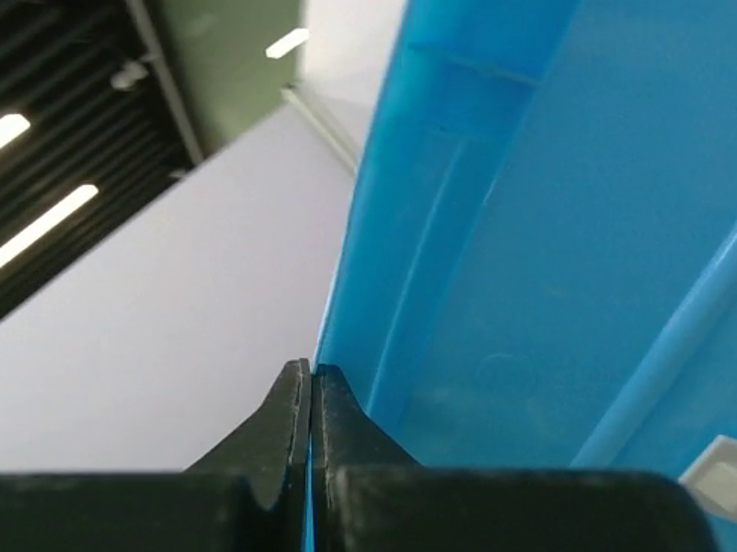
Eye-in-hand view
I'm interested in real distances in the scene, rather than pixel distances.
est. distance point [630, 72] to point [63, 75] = 2.481m
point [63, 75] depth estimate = 2.177m
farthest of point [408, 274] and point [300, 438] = point [408, 274]
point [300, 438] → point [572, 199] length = 0.086m
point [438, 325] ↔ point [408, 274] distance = 0.017m
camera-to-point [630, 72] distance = 0.132m
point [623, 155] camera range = 0.138m
